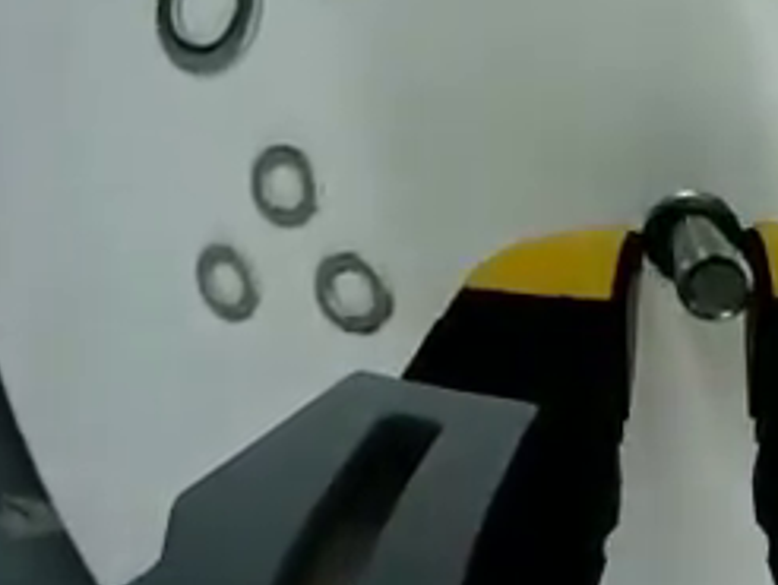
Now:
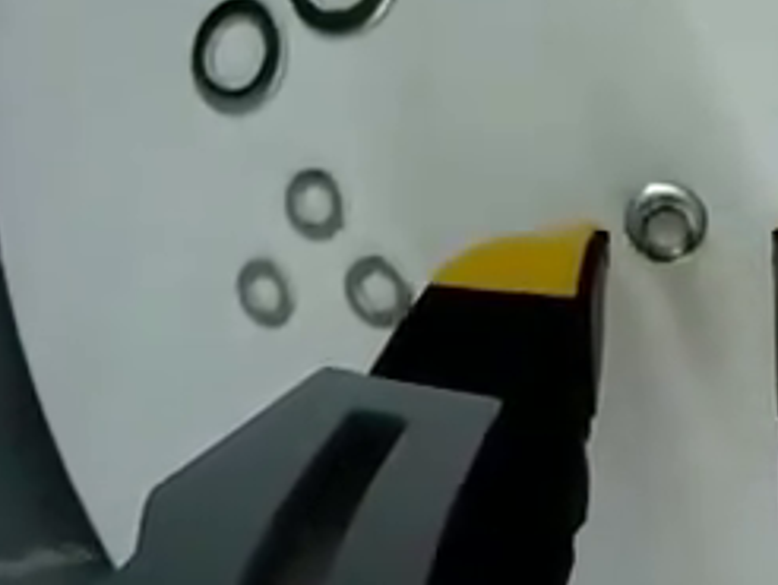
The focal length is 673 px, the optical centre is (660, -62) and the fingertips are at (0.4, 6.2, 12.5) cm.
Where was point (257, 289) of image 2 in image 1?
[218, 278]
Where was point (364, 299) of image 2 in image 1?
[334, 298]
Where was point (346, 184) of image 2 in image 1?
[320, 163]
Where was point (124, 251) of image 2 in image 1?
[80, 223]
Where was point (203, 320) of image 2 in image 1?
[161, 311]
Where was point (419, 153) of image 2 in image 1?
[406, 129]
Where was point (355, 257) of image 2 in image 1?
[328, 249]
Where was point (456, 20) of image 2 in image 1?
out of view
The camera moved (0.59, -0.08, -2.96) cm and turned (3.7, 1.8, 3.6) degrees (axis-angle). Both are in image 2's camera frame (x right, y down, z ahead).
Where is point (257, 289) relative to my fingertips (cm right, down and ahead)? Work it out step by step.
In image 1: (218, 278)
Lens distortion: large, but it mostly cancels out here
Corrected for the turn = (218, 278) rotated by (-3.7, -1.8, -3.6) degrees = (195, 373)
Shift in y = 373 - 289 = 84 px
Pixels from centre = 373 - (-62) = 435 px
Depth = (focal length × move down - pixels from centre × move ahead) / shift = (673 × (-0.08) - 435 × (-2.96)) / 84 = (-53.84 - (-1287.6)) / 84 = 1233.76 / 84 = 14.7 cm
Right of the camera ≈ -11.4 cm
Down from the camera ≈ 10.0 cm
Offset = (right, down, depth) - fingertips = (-11.4, 10.0, 14.7) - (0.4, 6.2, 12.5) = (-11.8, 3.8, 2.2) cm
Between the fingers? no
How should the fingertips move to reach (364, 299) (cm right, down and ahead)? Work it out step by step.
In image 1: (334, 298)
Lens distortion: large, but it mostly cancels out here
Corrected for the turn = (334, 298) rotated by (-3.7, -1.8, -3.6) degrees = (320, 384)
Shift in y = 384 - 299 = 85 px
Pixels from centre = 384 - (-62) = 446 px
Depth = (focal length × move down - pixels from centre × move ahead) / shift = (673 × (-0.08) - 446 × (-2.96)) / 85 = (-53.84 - (-1320.16)) / 85 = 1266.32 / 85 = 14.9 cm
Right of the camera ≈ -7.9 cm
Down from the camera ≈ 9.7 cm
Offset = (right, down, depth) - fingertips = (-7.9, 9.7, 14.9) - (0.4, 6.2, 12.5) = (-8.3, 3.5, 2.4) cm
Between the fingers? no
